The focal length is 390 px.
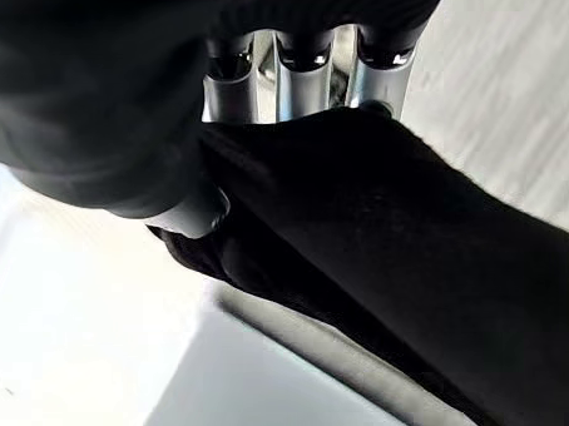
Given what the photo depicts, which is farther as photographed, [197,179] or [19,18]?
[197,179]

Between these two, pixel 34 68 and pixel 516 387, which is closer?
pixel 34 68

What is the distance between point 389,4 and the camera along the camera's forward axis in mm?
92

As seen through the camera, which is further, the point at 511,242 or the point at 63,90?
the point at 511,242

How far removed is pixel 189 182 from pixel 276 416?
12.4 centimetres

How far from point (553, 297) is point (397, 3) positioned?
0.073m

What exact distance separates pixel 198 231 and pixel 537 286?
84mm

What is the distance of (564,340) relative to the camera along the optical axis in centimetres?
8.8

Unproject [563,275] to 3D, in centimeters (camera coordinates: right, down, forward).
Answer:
(6.4, 1.5, 9.4)

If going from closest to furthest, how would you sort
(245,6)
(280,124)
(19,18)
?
(19,18) → (245,6) → (280,124)

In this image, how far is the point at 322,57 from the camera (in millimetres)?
132

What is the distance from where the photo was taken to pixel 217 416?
0.169 metres

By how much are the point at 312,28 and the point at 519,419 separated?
104 mm

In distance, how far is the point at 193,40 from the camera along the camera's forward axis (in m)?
0.064

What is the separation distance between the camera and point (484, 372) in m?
0.094

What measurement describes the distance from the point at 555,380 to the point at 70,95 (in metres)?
0.109

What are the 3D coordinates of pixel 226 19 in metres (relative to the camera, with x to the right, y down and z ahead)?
(-0.012, -0.041, 0.088)

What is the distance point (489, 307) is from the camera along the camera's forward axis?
9.4 centimetres

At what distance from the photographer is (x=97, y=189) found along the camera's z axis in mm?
75

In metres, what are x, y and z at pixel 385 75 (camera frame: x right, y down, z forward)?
(0.029, -0.040, 0.122)

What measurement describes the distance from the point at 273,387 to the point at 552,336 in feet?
0.372

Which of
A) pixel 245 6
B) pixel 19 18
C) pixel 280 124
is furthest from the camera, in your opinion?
pixel 280 124

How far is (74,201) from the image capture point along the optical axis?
7.8cm
